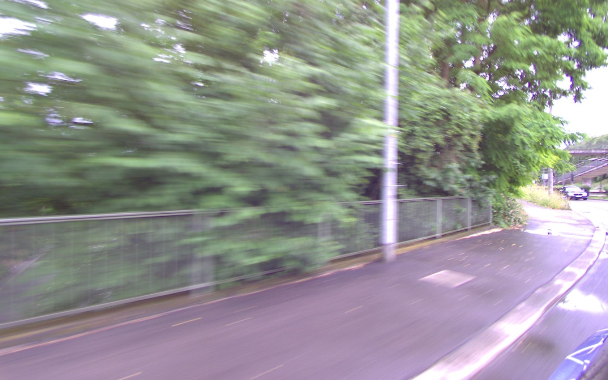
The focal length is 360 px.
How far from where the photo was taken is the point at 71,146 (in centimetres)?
386

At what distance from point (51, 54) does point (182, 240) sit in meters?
12.9

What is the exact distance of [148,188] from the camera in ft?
13.2

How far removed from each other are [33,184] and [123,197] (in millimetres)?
891

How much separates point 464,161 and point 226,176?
841 cm

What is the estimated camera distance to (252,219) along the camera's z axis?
4.84m

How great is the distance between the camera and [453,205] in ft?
31.7

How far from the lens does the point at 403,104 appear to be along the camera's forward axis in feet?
27.6

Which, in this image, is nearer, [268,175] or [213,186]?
[213,186]

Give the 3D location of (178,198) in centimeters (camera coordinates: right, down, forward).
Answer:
(-149, 10, 421)

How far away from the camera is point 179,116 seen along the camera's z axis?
474 centimetres

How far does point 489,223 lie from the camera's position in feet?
39.2

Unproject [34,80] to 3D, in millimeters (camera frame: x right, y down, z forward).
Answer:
(-2528, -990, 3247)

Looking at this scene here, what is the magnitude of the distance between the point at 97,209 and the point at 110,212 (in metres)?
0.14

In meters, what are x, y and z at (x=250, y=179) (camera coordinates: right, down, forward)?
(-0.66, -0.12, 4.40)

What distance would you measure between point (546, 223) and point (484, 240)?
6048 millimetres

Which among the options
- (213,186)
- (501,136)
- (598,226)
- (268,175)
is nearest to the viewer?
(213,186)

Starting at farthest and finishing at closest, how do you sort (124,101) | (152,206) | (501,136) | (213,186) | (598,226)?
(598,226) > (501,136) > (213,186) > (152,206) > (124,101)

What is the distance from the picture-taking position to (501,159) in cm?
1117

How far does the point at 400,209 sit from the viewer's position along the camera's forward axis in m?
9.04

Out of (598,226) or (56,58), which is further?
(598,226)

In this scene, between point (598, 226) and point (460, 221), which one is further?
point (598, 226)

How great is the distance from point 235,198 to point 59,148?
212 cm
